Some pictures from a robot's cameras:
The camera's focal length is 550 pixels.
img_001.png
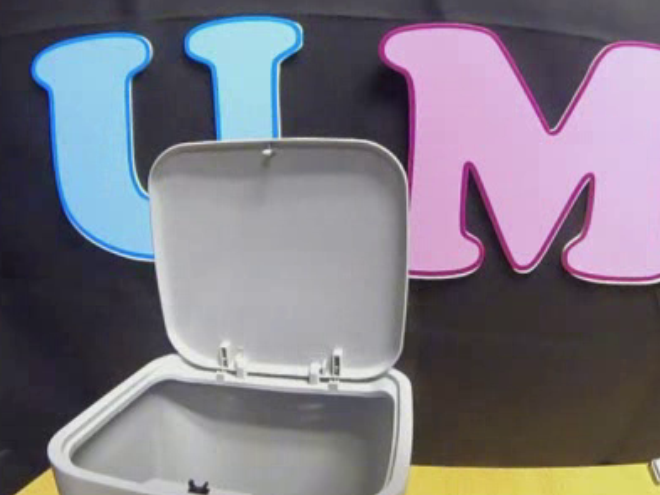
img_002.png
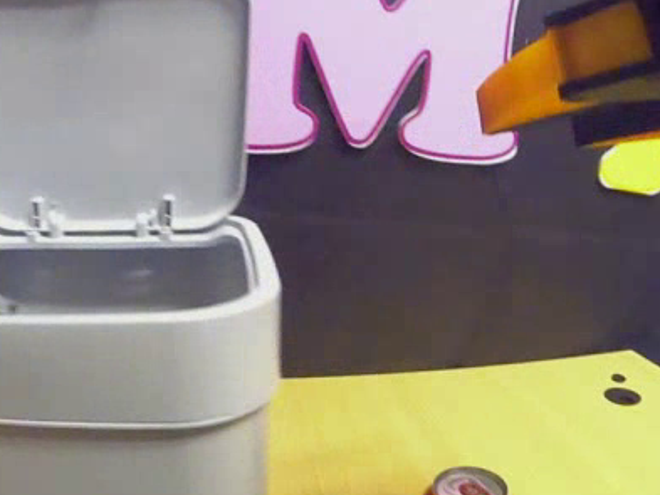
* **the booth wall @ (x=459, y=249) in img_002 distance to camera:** 0.65m
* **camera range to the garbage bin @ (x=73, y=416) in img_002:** 0.17m
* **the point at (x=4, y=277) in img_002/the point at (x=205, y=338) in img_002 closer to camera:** the point at (x=205, y=338) in img_002
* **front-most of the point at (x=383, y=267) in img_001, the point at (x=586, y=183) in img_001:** the point at (x=383, y=267) in img_001
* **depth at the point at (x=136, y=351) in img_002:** 0.16m
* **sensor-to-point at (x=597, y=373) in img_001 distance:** 0.61m
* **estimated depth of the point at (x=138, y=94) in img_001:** 0.57m
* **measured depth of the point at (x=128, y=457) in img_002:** 0.18m
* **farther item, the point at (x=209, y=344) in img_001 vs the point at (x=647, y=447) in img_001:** the point at (x=647, y=447) in img_001
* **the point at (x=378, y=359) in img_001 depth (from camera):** 0.41m
